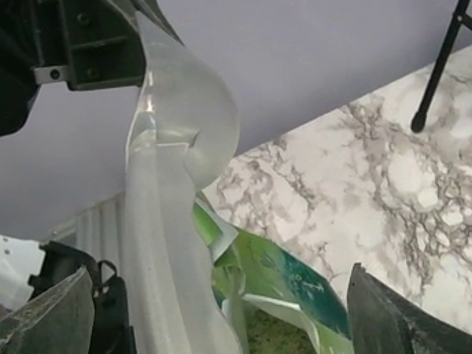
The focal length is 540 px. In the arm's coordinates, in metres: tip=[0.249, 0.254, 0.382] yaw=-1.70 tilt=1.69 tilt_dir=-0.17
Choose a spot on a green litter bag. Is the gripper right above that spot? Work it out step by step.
Green litter bag: at (286, 313)
Where the gripper would land: (220, 285)
Gap right in the image ≈ -0.019 m (measured parallel to the ground, though from here the point appears right of the landing spot)
Gap up in the image ≈ 0.098 m (measured parallel to the ground, though from here the point appears below the landing spot)
Image right, in the arm's axes = (cos(yaw), sin(yaw)) = (cos(-1.70), sin(-1.70)) = (-0.129, -0.992)
Image up, in the arm's axes = (-sin(yaw), cos(yaw)) = (0.992, -0.129)
Move = gap right × image right + gap up × image up = -0.019 × (-0.129, -0.992) + 0.098 × (0.992, -0.129) = (0.100, 0.006) m
New position = tip + move = (0.249, 0.254) + (0.100, 0.006) = (0.349, 0.260) m
Length of the move = √(0.100² + 0.006²) = 0.100 m
Lined up (within 0.02 m)? 0.100 ≥ 0.02, so no
